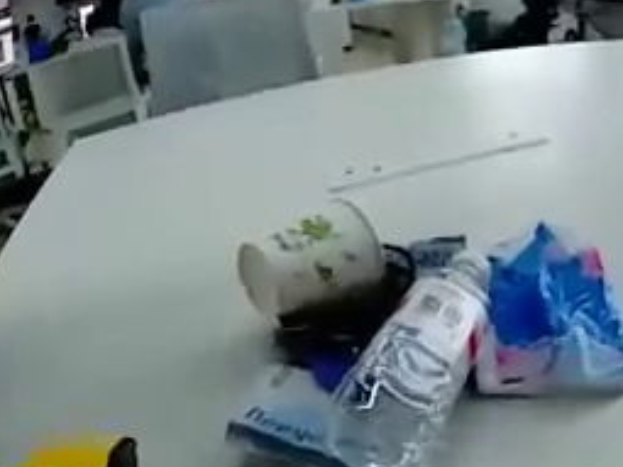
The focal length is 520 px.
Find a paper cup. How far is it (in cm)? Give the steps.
Position in the image: (323, 257)
Endpoints: (247, 293), (373, 234)
Apparent size = sqrt((373 - 247)^2 + (293 - 234)^2) = 139 px
True size ≈ 9.4 cm
Depth = focal length * true size / apparent size = 520 * 9.4 / 139 = 35.2 cm
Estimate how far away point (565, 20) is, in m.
2.90
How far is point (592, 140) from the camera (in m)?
0.65
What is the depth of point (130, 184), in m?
0.68
